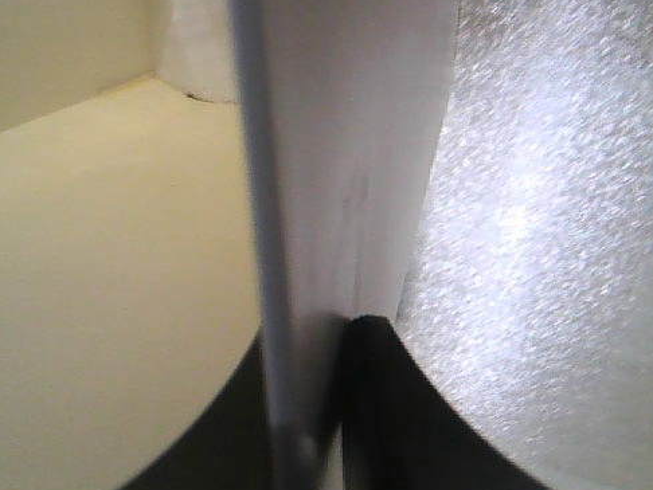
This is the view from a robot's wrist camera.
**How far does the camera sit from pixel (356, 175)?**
About 0.112 m

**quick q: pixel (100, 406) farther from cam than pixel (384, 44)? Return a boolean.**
True

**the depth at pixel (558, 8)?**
About 0.526 m

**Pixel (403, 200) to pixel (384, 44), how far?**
About 0.121 m

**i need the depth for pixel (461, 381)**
About 0.673 m

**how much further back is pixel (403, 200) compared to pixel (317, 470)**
About 0.140 m

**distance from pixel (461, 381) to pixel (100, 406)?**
About 0.502 m

